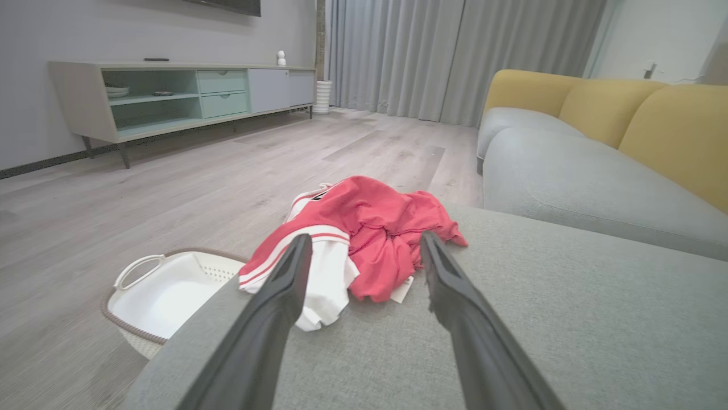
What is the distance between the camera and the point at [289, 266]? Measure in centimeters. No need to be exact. 9 cm
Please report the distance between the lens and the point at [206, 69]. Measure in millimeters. 1705 mm
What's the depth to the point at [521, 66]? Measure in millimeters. 3120 mm
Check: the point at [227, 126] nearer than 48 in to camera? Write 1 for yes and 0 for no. 0
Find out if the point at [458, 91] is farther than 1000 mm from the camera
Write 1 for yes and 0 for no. 1
